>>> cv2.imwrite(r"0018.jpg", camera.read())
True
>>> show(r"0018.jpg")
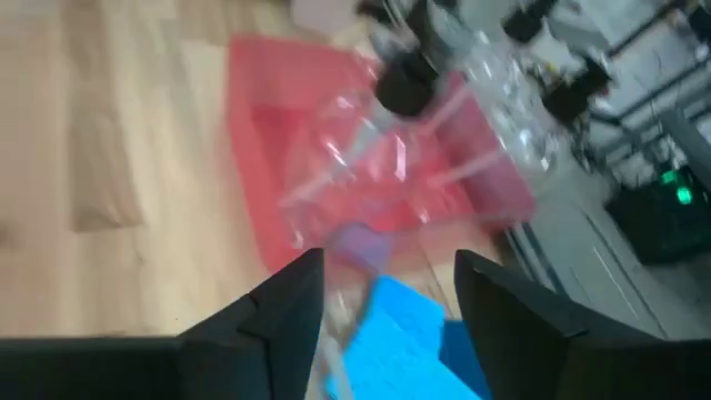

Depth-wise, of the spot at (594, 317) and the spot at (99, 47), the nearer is the spot at (594, 317).
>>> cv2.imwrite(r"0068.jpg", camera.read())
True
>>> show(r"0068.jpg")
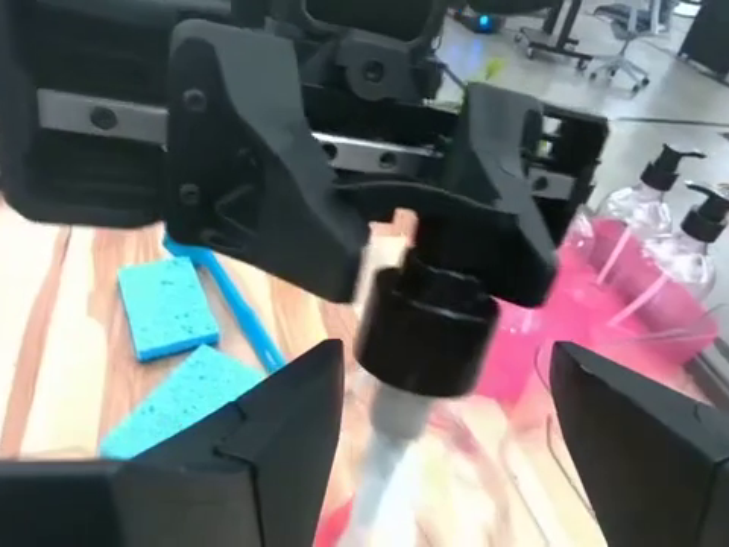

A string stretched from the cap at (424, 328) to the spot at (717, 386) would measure 48.5 centimetres.
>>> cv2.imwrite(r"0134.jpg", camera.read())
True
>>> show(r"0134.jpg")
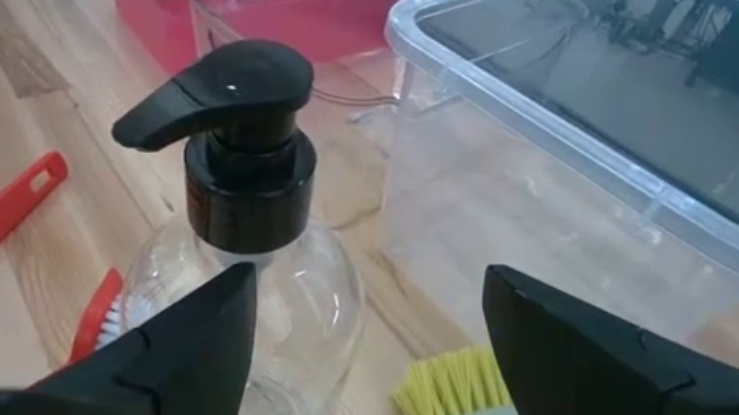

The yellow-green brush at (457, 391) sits 23.8 centimetres from the camera.
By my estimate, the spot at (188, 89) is 8.8 centimetres from the camera.
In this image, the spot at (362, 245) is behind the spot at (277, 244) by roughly 20.1 centimetres.
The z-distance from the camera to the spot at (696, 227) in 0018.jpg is 213.2 centimetres.
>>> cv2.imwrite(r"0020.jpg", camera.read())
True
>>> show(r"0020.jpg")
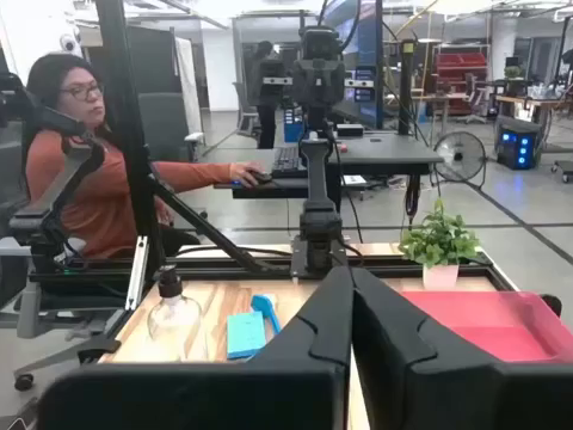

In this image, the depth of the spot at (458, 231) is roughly 63.9 centimetres.
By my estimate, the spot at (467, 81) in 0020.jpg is 410.6 centimetres from the camera.
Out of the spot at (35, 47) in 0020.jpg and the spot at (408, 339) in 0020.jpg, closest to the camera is the spot at (408, 339) in 0020.jpg.
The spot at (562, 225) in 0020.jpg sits 271.7 centimetres from the camera.
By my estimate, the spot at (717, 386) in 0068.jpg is 45.4 centimetres from the camera.
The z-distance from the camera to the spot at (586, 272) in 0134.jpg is 21.1 centimetres.
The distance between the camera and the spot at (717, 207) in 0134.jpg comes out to 37.5 centimetres.
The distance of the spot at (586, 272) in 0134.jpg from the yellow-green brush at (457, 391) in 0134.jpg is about 7.8 centimetres.
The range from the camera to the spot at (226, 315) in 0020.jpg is 64.5 centimetres.
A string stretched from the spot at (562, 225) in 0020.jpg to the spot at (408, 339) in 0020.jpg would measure 334.1 centimetres.
